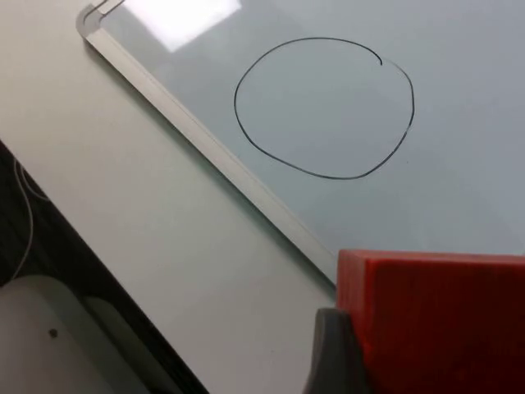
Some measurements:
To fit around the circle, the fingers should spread 0.136 meters.
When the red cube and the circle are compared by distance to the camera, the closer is the red cube.
